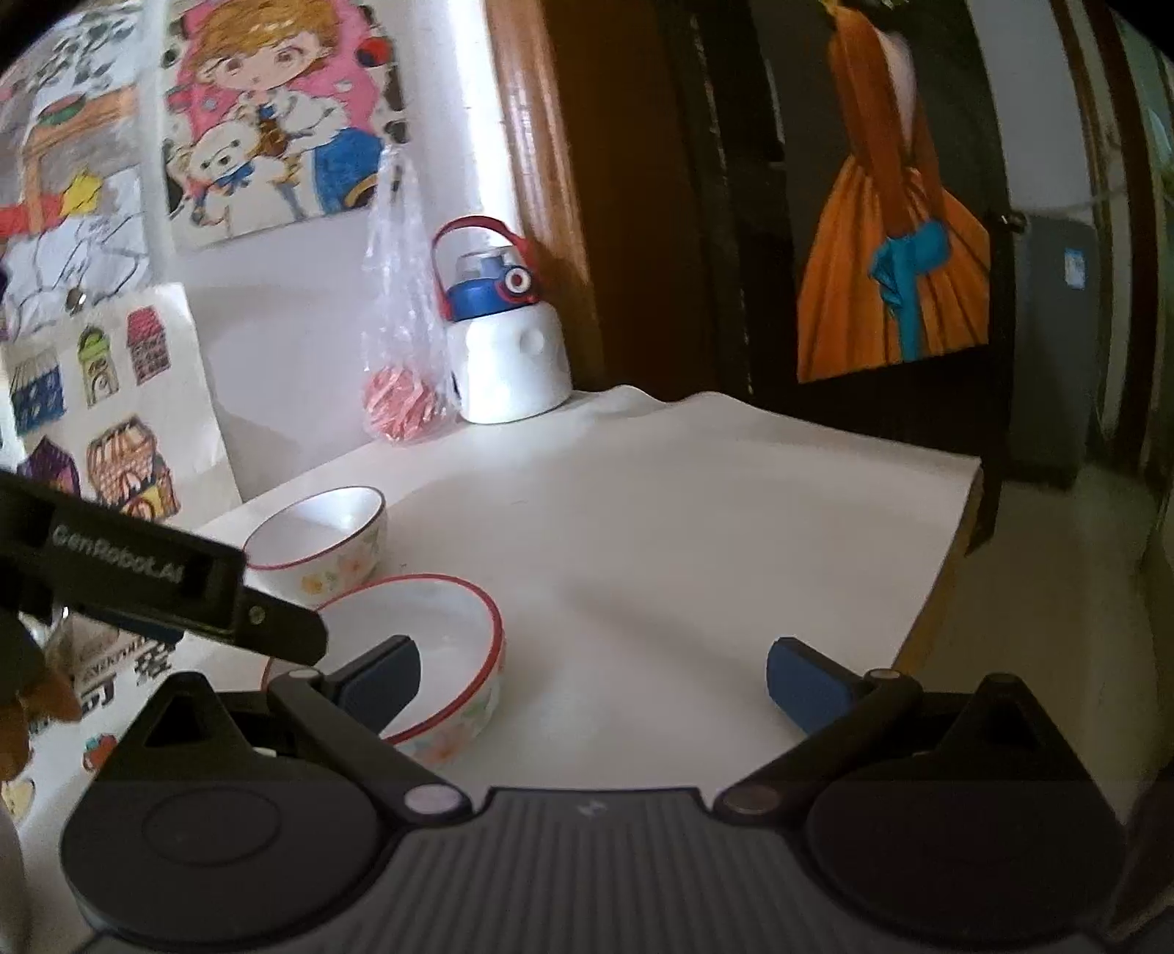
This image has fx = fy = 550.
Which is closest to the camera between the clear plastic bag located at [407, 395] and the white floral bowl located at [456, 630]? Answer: the white floral bowl
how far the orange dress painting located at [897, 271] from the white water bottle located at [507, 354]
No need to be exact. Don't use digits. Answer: seventy-two centimetres
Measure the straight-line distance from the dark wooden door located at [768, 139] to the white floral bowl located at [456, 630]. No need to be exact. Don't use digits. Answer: seventy-four centimetres
